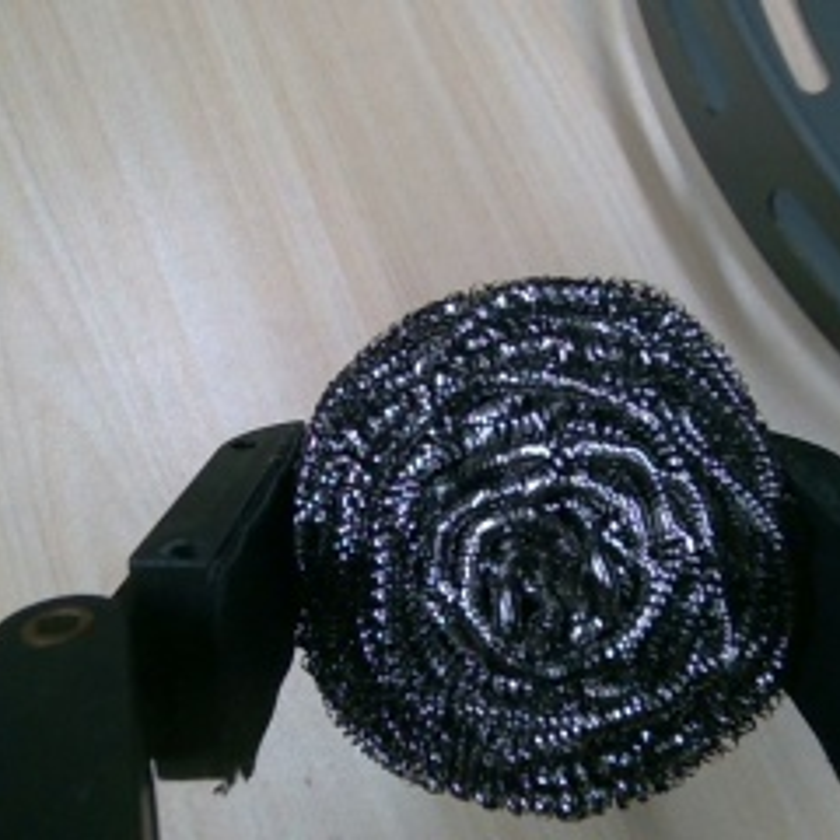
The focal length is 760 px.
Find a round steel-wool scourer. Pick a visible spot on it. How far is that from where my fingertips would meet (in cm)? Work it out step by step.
Where the fingertips would meet: at (503, 463), depth ≈ 11.2 cm
Round steel-wool scourer: at (540, 547), depth ≈ 6.4 cm
Forward = object depth - fingertip depth = 6.4 - 11.2 = -4.8 cm
Right of the fingertips ≈ -0.1 cm
Down from the fingertips ≈ 0.4 cm
Distance = √(forward² + right² + down²) = √((-4.8)² + (-0.1)² + 0.4²) = 4.8 cm
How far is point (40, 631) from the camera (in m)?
0.06
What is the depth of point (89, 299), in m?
0.19
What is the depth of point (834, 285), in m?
0.16
